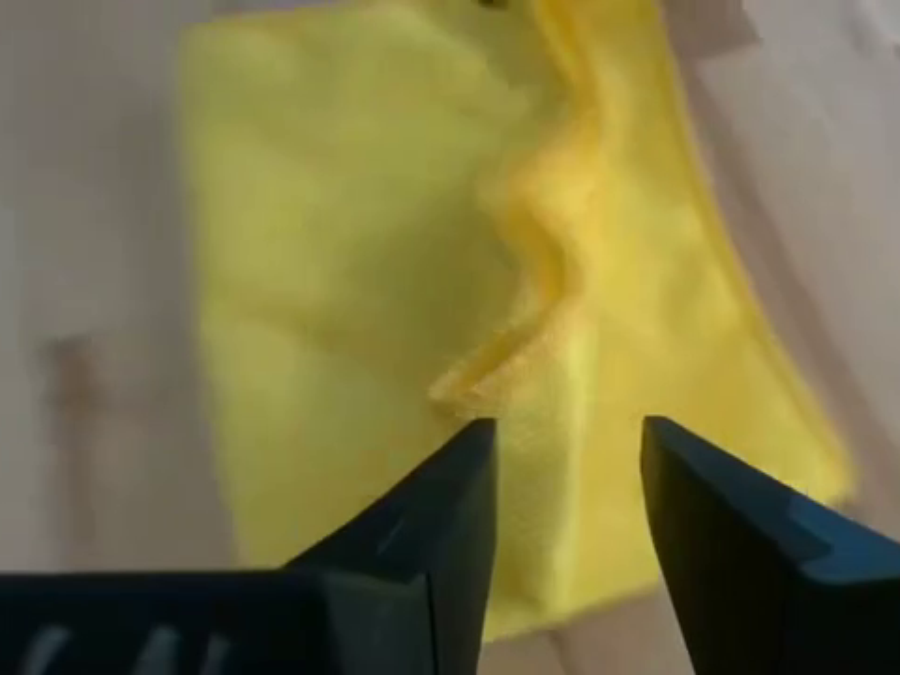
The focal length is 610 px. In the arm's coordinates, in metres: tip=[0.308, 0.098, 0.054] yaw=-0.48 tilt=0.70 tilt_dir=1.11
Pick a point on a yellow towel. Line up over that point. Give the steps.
Yellow towel: at (467, 259)
Going straight down, the gripper lands at: (558, 483)
Error right in the picture ≈ -0.027 m
Error up in the picture ≈ 0.067 m
Picture right, in the arm's axes = (cos(yaw), sin(yaw)) = (cos(-0.48), sin(-0.48)) = (0.887, -0.462)
Picture up, in the arm's axes = (-sin(yaw), cos(yaw)) = (0.462, 0.887)
Move = error right × picture right + error up × picture up = -0.027 × (0.887, -0.462) + 0.067 × (0.462, 0.887) = (0.007, 0.072) m
Target = tip + move = (0.308, 0.098) + (0.007, 0.072) = (0.315, 0.170) m
Distance to move = √(0.007² + 0.072²) = 0.072 m
Lined up to begin with (within 0.02 m)? 0.072 ≥ 0.02, so no
